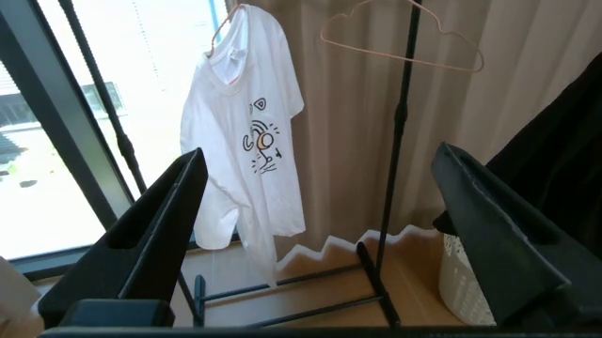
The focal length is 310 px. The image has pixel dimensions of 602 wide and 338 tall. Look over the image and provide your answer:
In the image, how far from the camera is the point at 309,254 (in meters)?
1.495

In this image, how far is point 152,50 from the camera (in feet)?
3.478

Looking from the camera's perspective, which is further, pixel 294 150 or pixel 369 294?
pixel 369 294

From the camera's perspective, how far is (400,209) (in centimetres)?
140.4

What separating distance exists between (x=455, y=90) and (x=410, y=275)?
81.1 cm

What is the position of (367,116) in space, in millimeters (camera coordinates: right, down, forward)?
(244, -185, 1081)

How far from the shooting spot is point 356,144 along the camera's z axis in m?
1.149

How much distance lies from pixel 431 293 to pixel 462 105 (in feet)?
2.559

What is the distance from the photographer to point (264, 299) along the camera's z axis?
131.7cm

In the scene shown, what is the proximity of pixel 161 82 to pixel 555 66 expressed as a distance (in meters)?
1.451

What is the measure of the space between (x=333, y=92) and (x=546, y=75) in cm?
83.6

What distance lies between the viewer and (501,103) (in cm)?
117.7

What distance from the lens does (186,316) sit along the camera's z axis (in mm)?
1279

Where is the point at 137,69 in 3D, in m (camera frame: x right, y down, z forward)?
(-0.566, -0.354, 1.089)

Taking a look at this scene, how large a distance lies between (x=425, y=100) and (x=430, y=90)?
0.038m

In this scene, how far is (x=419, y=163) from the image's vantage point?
126.4 cm

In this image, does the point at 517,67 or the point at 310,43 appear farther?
the point at 517,67

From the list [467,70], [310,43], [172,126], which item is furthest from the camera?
[172,126]

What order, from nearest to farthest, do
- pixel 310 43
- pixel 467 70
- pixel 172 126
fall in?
pixel 310 43
pixel 467 70
pixel 172 126

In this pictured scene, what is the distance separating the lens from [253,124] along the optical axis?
0.829m

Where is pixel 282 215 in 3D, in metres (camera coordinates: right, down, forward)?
(-0.052, 0.160, 1.078)

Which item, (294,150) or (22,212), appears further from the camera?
(22,212)

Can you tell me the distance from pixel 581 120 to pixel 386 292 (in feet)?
3.301
